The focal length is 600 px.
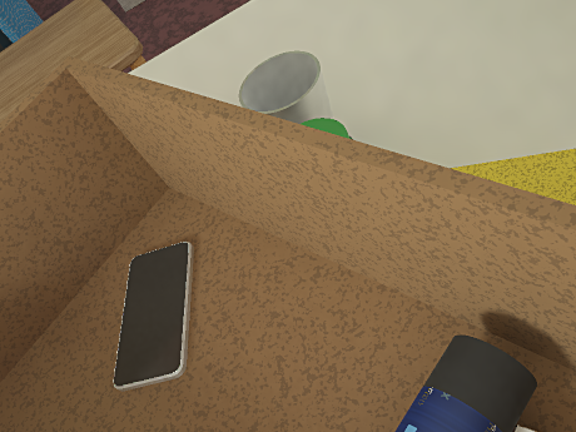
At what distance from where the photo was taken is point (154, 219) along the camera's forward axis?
0.64 meters

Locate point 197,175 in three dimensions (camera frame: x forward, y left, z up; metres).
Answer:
(0.564, 0.083, 0.036)

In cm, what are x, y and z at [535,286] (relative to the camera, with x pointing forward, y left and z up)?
(32.5, -13.8, -3.9)

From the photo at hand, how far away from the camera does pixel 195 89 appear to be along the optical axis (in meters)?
0.77

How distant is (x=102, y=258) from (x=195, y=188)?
126 millimetres

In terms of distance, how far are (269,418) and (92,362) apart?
0.649 ft

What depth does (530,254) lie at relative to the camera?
30.2 centimetres

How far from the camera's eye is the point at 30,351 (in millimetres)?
598

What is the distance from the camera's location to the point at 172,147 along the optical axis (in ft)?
1.77

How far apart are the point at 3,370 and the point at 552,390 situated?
0.49m

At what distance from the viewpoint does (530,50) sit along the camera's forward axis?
22.82 inches

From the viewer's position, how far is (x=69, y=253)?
0.60 metres

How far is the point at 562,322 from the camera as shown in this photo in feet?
1.11
